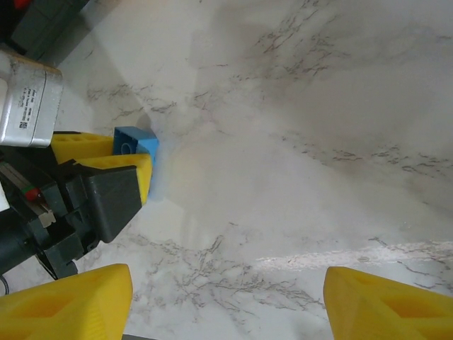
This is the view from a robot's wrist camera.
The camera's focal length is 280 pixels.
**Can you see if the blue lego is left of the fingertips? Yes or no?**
yes

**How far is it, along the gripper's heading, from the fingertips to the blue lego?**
15.3 cm or so.

